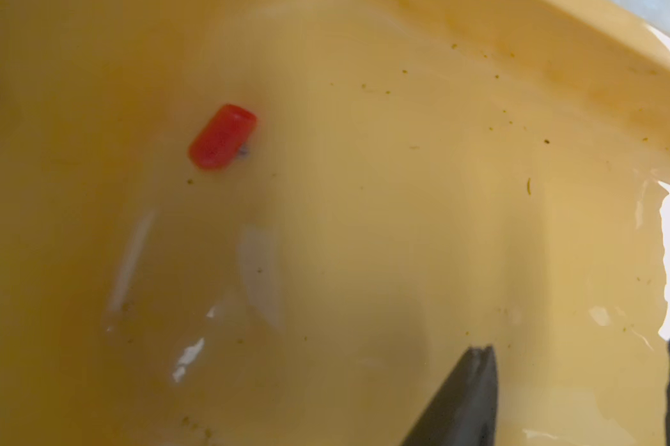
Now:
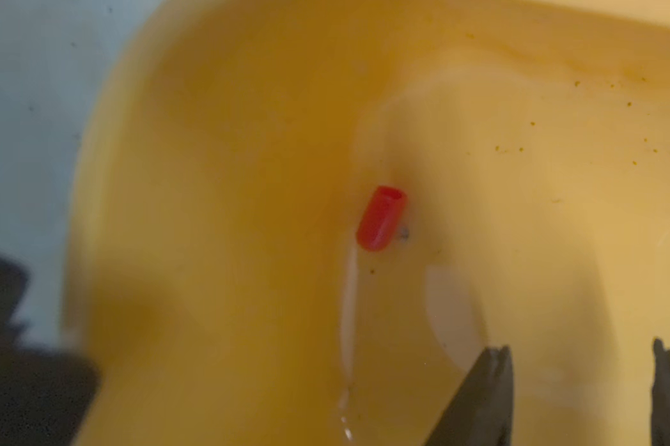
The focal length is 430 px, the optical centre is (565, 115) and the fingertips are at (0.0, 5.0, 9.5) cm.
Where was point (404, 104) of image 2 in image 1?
[276, 17]
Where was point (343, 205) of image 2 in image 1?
[174, 98]
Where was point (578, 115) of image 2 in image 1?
[449, 74]
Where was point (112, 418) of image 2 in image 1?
out of view
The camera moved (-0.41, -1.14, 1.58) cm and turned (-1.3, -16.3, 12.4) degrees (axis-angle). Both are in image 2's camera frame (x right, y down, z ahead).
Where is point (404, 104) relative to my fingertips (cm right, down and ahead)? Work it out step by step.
Match in image 1: (276, 17)
Lens distortion: small, but non-square pixels can throw off triangulation
Depth by eye ~ 12.5 cm
Right of the camera = (x - centre x) * depth / focal length = (404 - 565) * 12.5 / 430 = -4.7 cm
Down from the camera = (y - centre y) * depth / focal length = (104 - 115) * 12.5 / 430 = -0.3 cm
Offset = (right, down, depth) - fingertips = (-4.7, -0.3, 12.5) - (0.0, 5.0, 9.5) = (-4.7, -5.3, 3.0) cm
Would the fingertips close on that exact spot? no
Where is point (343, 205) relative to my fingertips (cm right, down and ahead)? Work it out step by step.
Match in image 1: (174, 98)
Lens distortion: small, but non-square pixels can throw off triangulation
Depth by eye ~ 12.4 cm
Right of the camera ~ -6.5 cm
Down from the camera ~ 2.4 cm
Offset = (right, down, depth) - fingertips = (-6.5, 2.4, 12.4) - (0.0, 5.0, 9.5) = (-6.5, -2.6, 2.9) cm
Would the fingertips close on that exact spot? no
